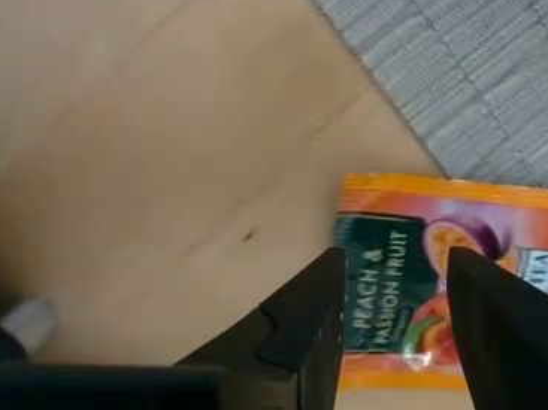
**Aligning with the red-orange sachet located at [432, 300]. Lateral correction? Vertical correction?
A: right: 17 mm / up: 22 mm
B: right: 17 mm / down: 22 mm**
B

**Depth reading at the red-orange sachet located at [432, 300]?
A: 279 mm
B: 136 mm**
B

